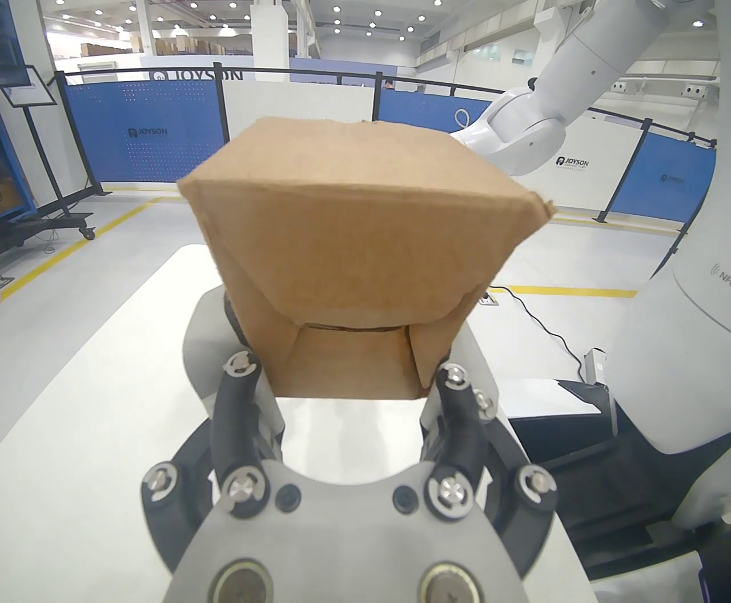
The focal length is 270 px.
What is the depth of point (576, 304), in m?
1.717
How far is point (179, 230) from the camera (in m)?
2.182
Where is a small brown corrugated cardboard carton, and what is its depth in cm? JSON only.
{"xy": [356, 244], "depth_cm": 5.8}
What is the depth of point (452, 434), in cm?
7.4
